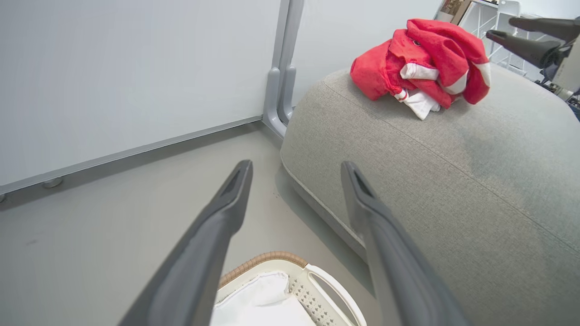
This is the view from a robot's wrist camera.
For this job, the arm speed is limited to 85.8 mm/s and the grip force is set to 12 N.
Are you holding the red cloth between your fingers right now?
No, the red cloth is not between your fingers.
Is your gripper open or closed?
Your gripper is open, with its two fingers apart.
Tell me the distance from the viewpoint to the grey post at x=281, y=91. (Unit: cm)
74.3 centimetres
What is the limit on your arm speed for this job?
Your arm speed is limited to 85.8 mm/s.
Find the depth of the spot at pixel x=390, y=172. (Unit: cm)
34.7 centimetres
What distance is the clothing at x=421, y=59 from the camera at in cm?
31.2 centimetres
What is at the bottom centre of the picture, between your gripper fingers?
It is a light-coloured basket with something white inside it.
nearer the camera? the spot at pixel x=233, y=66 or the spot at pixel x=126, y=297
the spot at pixel x=126, y=297
